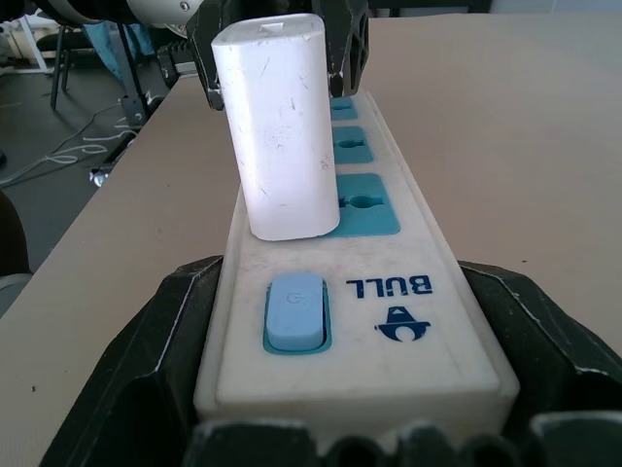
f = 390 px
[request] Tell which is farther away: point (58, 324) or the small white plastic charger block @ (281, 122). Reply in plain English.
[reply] Between point (58, 324) and the small white plastic charger block @ (281, 122), the one lying at greater depth is point (58, 324).
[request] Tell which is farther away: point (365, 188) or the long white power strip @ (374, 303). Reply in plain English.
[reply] Between point (365, 188) and the long white power strip @ (374, 303), the one lying at greater depth is point (365, 188).
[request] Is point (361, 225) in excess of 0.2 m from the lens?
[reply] no
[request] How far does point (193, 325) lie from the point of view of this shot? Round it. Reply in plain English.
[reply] The camera sees point (193, 325) at a depth of 7 cm.
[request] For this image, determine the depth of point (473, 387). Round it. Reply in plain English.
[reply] The range from the camera to point (473, 387) is 6 cm.
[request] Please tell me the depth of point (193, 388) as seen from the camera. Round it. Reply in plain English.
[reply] The z-distance from the camera to point (193, 388) is 7 cm.
